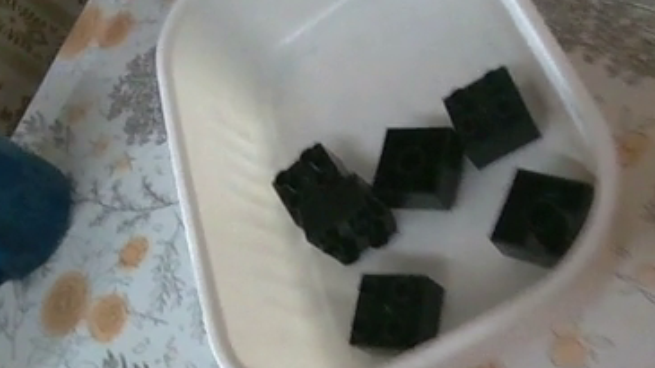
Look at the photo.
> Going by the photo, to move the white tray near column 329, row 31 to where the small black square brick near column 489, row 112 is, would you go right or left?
right
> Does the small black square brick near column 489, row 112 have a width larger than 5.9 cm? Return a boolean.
false
